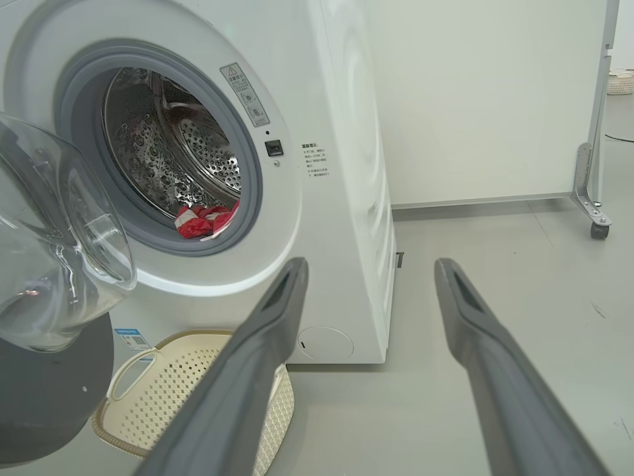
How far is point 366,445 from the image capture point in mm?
485

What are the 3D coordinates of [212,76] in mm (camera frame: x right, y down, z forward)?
(-128, -200, 432)

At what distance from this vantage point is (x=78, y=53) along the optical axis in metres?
0.44

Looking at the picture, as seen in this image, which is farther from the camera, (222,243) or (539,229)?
(539,229)

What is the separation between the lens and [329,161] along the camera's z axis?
1.412ft

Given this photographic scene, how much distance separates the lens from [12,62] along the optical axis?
44.3 centimetres

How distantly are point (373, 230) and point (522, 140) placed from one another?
0.61 m

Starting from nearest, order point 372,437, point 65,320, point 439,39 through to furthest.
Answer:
1. point 65,320
2. point 372,437
3. point 439,39

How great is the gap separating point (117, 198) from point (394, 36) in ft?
2.44

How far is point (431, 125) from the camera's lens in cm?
91.2

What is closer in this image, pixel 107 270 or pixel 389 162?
pixel 107 270

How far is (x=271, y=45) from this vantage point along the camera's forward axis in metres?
0.38

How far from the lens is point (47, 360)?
339mm

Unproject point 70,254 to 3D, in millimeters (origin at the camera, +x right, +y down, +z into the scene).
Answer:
(-245, 18, 347)

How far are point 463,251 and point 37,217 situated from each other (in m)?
0.88

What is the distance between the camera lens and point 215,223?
23.97 inches

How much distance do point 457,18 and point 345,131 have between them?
609 mm

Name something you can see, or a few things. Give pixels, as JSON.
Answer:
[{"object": "distant basket", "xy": [623, 80]}]
